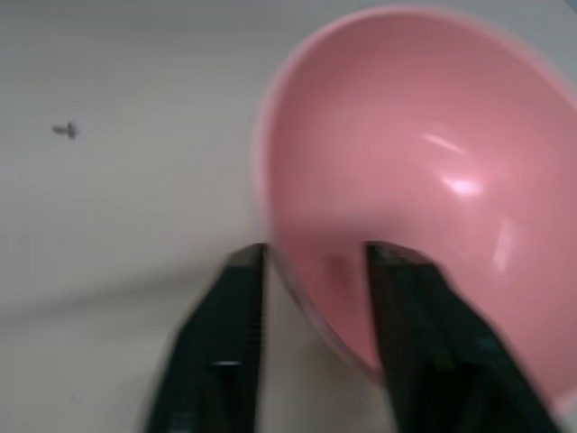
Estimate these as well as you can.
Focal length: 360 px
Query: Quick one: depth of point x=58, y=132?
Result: About 15 cm
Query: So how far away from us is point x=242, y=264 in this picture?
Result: About 8 cm
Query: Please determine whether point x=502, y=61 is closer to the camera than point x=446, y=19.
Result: No
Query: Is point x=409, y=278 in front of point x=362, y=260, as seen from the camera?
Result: Yes
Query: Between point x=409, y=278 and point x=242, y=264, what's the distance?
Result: About 4 cm
